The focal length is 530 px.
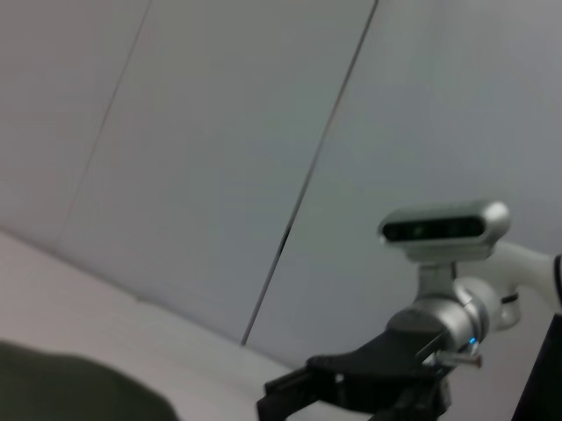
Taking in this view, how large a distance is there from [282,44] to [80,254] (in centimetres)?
50.9

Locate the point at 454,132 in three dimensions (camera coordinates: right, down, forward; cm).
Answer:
(26.9, -12.4, 80.8)

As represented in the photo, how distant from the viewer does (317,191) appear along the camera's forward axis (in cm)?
85.6

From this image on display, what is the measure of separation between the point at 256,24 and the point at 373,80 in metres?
0.225

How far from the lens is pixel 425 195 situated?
2.661ft

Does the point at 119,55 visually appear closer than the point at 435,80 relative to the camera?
No

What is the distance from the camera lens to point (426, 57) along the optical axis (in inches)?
32.72

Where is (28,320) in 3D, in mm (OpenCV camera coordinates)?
(-277, 120, 608)

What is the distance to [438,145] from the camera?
2.669 feet

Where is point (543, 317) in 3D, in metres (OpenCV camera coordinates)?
(0.374, 0.145, 0.753)

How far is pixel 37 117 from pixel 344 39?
57.9cm

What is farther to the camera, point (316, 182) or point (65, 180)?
point (65, 180)

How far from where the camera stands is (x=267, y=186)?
0.879 m

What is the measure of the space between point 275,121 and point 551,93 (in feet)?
1.356

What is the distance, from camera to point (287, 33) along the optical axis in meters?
0.897

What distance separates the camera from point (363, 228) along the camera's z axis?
0.832m

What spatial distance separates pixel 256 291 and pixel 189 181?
0.223m

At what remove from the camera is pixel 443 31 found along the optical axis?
828 mm

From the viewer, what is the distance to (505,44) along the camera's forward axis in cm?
80.1

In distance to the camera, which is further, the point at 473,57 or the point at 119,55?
the point at 119,55

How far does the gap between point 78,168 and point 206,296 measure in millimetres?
339

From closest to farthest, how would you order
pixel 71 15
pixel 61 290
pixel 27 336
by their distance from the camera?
pixel 27 336, pixel 61 290, pixel 71 15

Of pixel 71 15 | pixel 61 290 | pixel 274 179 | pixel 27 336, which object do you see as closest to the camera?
pixel 27 336
